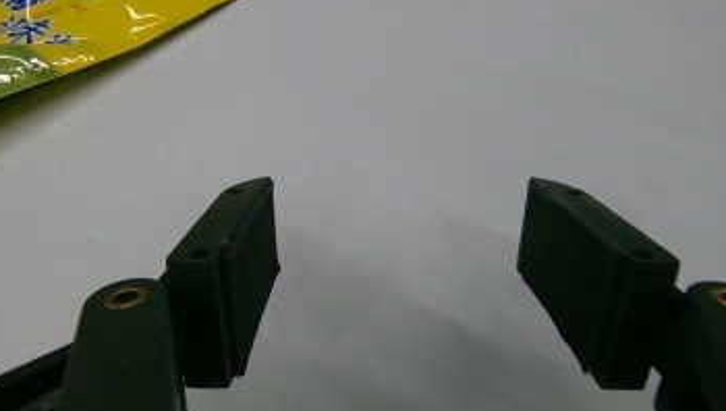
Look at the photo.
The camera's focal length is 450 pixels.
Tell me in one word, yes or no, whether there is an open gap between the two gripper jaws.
Yes
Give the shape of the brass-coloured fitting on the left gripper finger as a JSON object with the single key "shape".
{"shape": "ring"}
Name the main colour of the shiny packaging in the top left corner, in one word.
Yellow
The point at (113, 229) and the point at (198, 374): which one is nearer to the camera?
Going with the point at (198, 374).
depth from camera for the pouch at (46, 7)
I need it in cm.
The depth is 21.2 cm.
